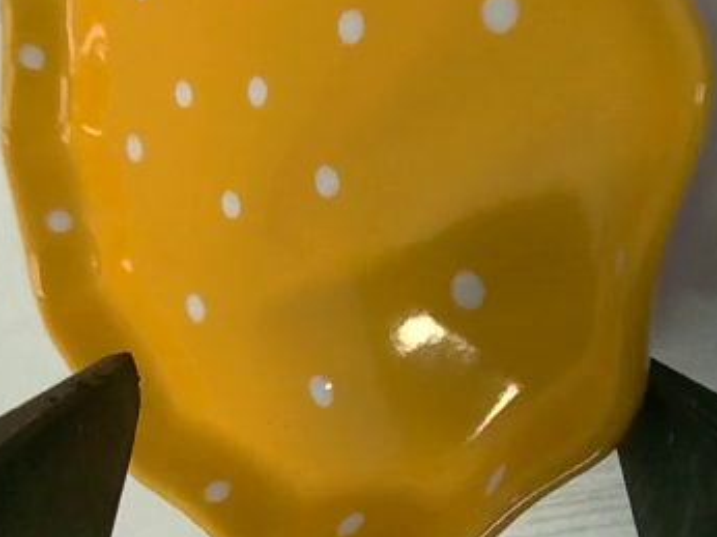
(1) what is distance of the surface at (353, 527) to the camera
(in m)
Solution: approx. 0.177 m
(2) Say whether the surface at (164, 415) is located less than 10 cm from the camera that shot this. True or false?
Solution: false
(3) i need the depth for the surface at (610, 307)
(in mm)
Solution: approx. 143 mm
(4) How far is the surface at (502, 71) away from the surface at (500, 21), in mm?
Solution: approx. 9 mm
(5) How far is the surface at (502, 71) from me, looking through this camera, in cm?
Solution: approx. 15.1 cm
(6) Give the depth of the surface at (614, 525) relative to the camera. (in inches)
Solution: approx. 7.3 in
